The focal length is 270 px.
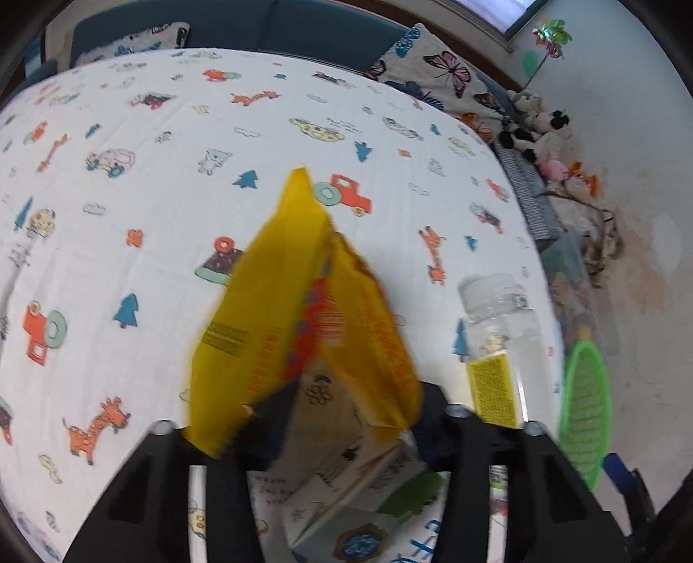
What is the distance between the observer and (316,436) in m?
0.120

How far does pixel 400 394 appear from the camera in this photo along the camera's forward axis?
0.248ft

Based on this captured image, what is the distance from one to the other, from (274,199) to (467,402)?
18.9 cm

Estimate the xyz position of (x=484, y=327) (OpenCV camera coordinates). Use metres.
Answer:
(0.098, 0.023, 0.169)

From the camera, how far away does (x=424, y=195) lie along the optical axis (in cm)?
22.1

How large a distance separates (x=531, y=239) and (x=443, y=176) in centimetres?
16.0

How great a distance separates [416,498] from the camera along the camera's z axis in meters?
0.084

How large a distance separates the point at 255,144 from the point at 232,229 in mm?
81

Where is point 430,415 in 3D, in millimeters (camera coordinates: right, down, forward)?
(28, 39, 78)

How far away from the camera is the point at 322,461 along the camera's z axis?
0.381 ft

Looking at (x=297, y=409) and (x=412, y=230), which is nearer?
(x=297, y=409)

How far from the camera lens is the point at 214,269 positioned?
0.131 meters

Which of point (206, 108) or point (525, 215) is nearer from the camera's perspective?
point (206, 108)

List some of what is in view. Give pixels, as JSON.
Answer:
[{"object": "milk carton", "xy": [347, 498]}, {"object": "yellow snack wrapper", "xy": [303, 303]}]

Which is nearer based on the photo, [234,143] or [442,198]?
[234,143]

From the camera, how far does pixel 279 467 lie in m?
0.108

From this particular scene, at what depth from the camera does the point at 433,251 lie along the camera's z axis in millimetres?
199

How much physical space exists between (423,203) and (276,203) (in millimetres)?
127
